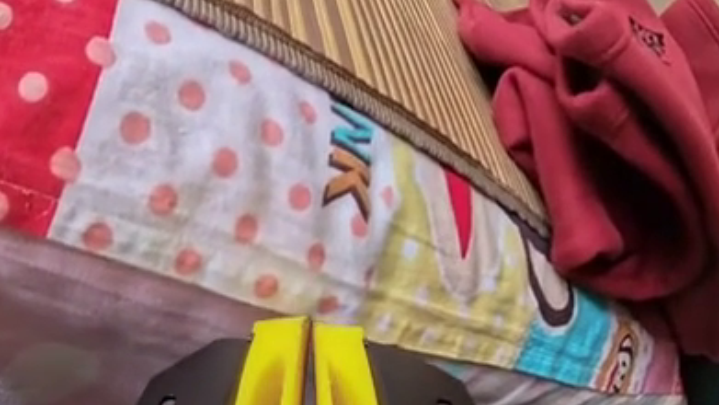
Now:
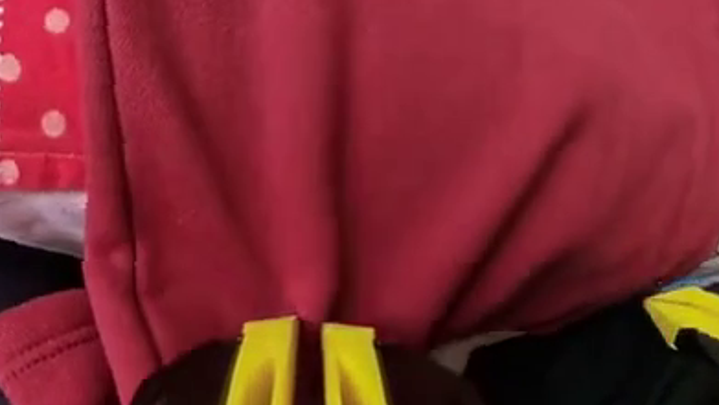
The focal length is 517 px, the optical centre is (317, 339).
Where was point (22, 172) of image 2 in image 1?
out of view
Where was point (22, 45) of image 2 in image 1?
out of view
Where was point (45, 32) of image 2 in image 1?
out of view
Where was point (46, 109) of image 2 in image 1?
out of view
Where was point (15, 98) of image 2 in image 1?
out of view
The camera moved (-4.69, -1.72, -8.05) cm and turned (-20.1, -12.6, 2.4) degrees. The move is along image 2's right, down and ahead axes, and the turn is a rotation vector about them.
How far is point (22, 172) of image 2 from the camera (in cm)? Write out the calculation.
Match in image 1: out of view, so can't triangulate
Depth by eye ≈ 16.4 cm
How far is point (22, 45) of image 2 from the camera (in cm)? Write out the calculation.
Match in image 1: out of view, so can't triangulate
Depth by eye ≈ 14.5 cm
